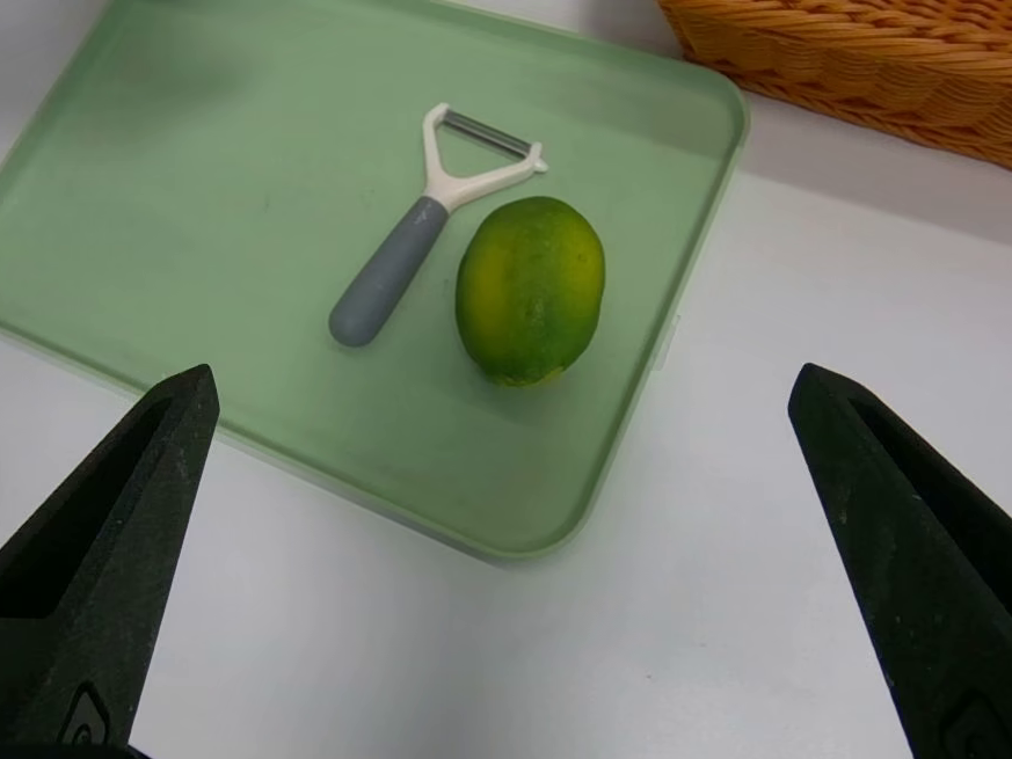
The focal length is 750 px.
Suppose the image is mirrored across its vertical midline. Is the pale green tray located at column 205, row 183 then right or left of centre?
Right.

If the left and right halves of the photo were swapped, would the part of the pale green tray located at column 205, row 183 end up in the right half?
Yes.

